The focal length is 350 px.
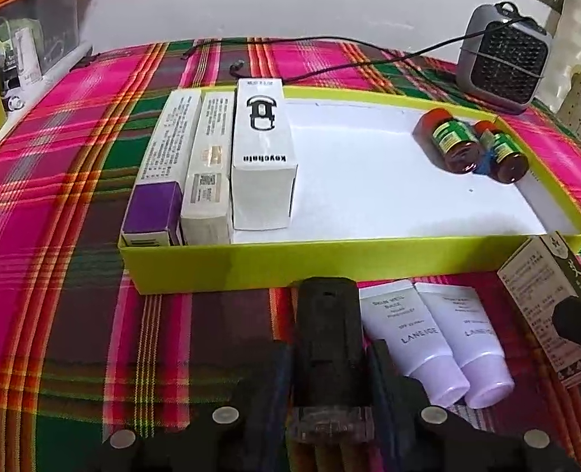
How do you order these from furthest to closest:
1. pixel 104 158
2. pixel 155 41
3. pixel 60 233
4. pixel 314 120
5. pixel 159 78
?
pixel 155 41
pixel 159 78
pixel 314 120
pixel 104 158
pixel 60 233

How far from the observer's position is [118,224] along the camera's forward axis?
0.623 ft

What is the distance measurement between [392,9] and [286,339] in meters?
0.707

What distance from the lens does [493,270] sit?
182 mm

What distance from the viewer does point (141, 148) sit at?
0.239 metres

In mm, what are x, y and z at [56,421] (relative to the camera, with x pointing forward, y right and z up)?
(112, -108, -78)

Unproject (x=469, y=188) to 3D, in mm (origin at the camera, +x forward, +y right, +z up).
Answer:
(235, 134, 38)

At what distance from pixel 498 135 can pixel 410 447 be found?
26.6 cm

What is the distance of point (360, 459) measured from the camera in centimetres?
11.4

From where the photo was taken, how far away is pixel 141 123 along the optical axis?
0.265 m

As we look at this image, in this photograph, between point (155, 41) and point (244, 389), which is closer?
point (244, 389)

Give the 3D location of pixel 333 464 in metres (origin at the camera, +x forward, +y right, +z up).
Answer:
(0.113, 0.015, -0.089)

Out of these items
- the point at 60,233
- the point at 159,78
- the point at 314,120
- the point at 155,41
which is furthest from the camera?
the point at 155,41

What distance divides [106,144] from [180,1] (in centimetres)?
45.6

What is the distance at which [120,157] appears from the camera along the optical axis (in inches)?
9.16

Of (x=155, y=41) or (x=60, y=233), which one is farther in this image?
(x=155, y=41)

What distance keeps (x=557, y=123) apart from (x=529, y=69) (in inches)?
5.66

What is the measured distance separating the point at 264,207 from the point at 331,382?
0.099m

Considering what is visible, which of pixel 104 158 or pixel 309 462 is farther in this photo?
pixel 104 158

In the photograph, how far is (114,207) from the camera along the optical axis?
199 millimetres

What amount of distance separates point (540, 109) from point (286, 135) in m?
0.513

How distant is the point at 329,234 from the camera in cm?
19.1

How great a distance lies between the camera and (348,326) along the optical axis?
118 mm
